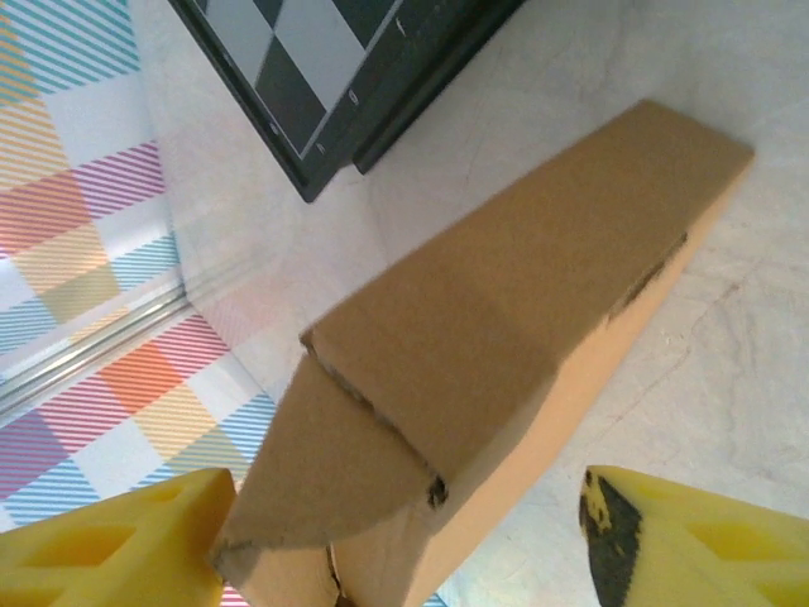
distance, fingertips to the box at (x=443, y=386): 22 mm
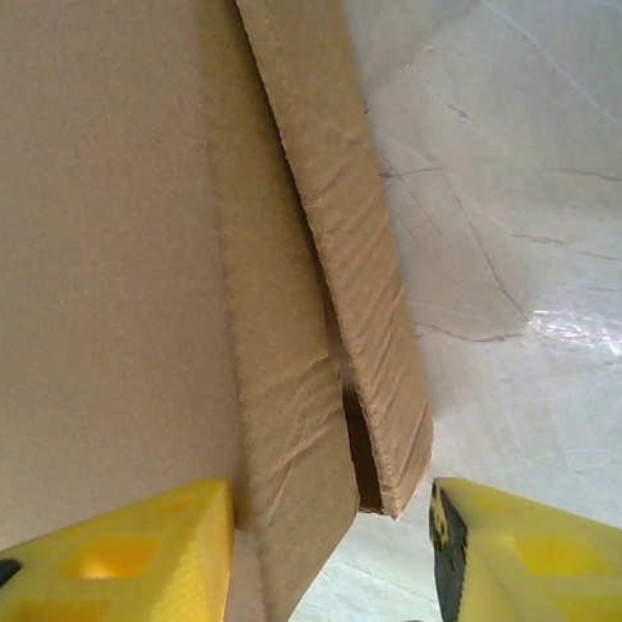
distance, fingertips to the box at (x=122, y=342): 63 mm
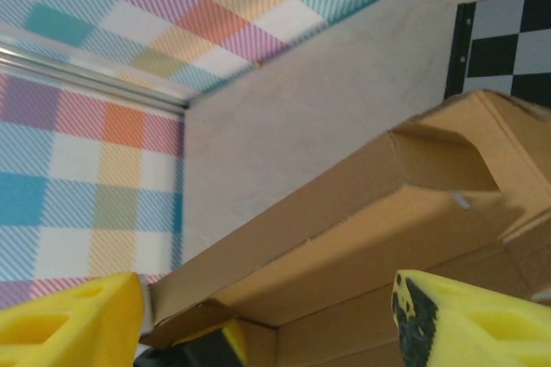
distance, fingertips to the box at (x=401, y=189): 83 mm
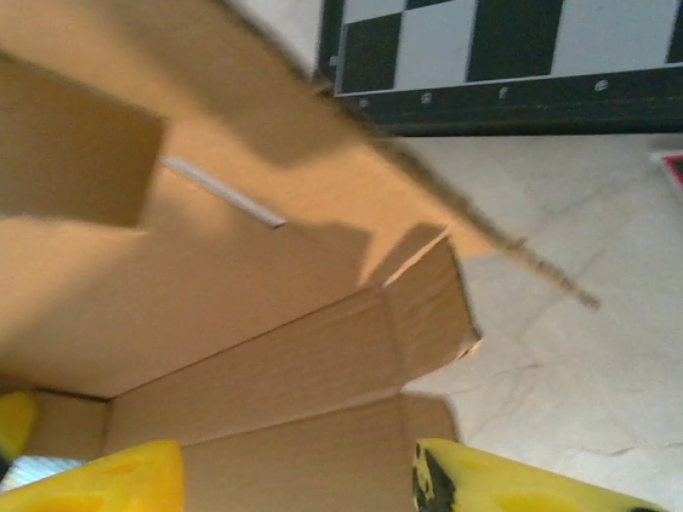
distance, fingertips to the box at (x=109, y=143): 73 mm
